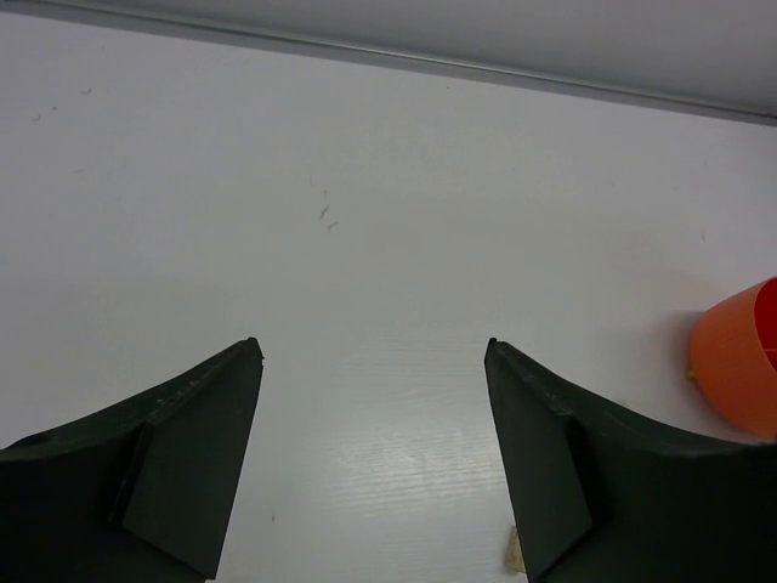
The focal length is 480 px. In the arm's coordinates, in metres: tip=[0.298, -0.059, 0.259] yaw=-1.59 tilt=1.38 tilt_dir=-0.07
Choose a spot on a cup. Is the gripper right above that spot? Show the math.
Cup: pixel (737, 374)
Spot straight below the gripper: (302, 470)
Gap right in the picture ≈ 0.383 m
Gap up in the picture ≈ 0.083 m
Picture right, in the arm's axes = (cos(yaw), sin(yaw)) = (cos(-1.59), sin(-1.59)) = (-0.019, -1.000)
Picture up, in the arm's axes = (-sin(yaw), cos(yaw)) = (1.000, -0.019)
Move = gap right × picture right + gap up × picture up = 0.383 × (-0.019, -1.000) + 0.083 × (1.000, -0.019) = (0.076, -0.385) m
Target = tip + move = (0.298, -0.059) + (0.076, -0.385) = (0.374, -0.444) m
Length of the move = √(0.076² + (-0.385)²) = 0.392 m
Lined up (within 0.02 m)? 0.392 ≥ 0.02, so no
